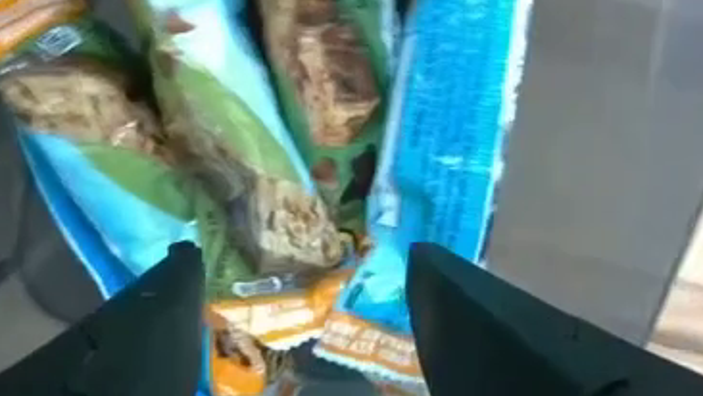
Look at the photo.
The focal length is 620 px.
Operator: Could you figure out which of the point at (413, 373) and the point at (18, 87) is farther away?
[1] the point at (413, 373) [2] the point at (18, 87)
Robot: 1
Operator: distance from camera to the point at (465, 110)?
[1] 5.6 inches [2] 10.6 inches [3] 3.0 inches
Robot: 1
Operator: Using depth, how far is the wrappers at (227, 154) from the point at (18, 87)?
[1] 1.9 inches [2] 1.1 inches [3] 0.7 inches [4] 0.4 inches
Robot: 1
